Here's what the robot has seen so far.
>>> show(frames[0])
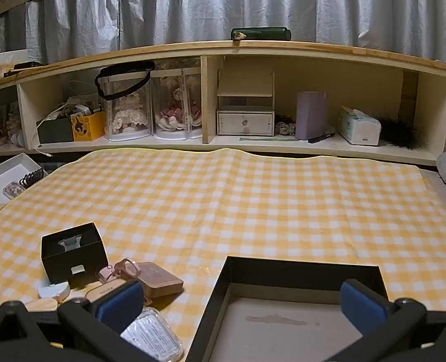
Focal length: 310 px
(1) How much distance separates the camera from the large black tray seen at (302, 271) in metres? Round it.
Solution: 0.36
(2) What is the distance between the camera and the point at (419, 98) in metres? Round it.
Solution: 0.86
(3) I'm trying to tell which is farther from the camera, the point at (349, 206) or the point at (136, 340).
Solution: point at (349, 206)
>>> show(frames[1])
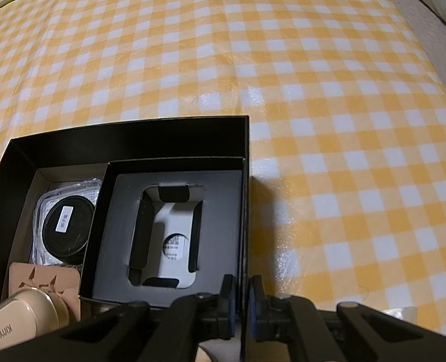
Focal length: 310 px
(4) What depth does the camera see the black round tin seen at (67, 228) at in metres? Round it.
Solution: 0.20
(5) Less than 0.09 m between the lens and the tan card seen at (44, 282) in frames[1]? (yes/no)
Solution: No.
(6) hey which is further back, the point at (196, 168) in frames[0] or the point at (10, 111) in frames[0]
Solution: point at (10, 111) in frames[0]
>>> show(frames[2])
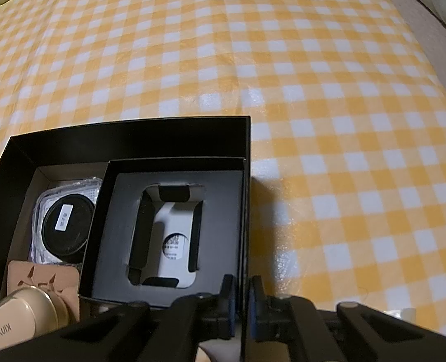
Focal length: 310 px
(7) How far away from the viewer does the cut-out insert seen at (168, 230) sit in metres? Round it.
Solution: 0.21
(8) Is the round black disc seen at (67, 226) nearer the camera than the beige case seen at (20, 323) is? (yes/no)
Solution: No.
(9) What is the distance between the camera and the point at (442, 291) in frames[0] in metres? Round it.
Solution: 0.35
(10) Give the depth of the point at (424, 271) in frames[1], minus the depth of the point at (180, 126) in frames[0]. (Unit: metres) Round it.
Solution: -0.74
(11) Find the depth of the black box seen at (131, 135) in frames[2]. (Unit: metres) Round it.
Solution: 0.20
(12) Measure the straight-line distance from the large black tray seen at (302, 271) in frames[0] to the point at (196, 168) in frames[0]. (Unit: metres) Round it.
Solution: 0.45
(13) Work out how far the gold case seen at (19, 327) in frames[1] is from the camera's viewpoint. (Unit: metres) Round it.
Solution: 0.14
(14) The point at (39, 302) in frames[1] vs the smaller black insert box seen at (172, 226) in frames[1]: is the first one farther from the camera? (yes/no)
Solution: No.
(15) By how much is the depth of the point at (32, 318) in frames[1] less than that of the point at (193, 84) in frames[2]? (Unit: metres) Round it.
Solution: 0.15
